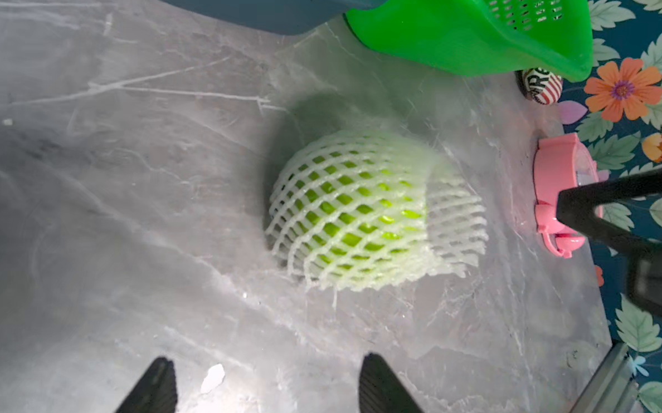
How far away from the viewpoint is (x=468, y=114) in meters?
0.402

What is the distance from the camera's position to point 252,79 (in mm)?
208

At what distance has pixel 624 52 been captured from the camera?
61.8 centimetres

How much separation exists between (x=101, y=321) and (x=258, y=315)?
7.7 centimetres

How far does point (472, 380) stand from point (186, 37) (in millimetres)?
329

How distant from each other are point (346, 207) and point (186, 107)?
9.2 centimetres

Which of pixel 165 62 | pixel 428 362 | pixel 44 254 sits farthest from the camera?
pixel 428 362

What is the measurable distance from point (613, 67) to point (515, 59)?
0.470m

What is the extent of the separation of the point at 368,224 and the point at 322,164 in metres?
0.035

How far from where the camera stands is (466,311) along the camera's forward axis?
0.351 meters

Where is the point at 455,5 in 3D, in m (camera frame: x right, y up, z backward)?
(0.068, 0.106, -0.210)

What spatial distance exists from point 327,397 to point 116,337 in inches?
5.02

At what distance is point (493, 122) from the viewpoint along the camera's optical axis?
44.4 centimetres

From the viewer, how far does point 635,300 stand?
0.113 meters

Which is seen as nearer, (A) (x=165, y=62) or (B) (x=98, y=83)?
(B) (x=98, y=83)

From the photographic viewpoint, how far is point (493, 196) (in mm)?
418

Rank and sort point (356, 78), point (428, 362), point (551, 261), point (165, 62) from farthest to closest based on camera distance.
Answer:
1. point (551, 261)
2. point (428, 362)
3. point (356, 78)
4. point (165, 62)

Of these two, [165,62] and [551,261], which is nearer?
[165,62]

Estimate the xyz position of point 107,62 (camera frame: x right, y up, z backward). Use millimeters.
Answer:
(-101, 61, -151)

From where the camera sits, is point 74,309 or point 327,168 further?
point 327,168

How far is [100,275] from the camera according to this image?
0.146 metres

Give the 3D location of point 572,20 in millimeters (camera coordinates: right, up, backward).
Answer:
(219, 164, -366)

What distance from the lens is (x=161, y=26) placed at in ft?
0.557
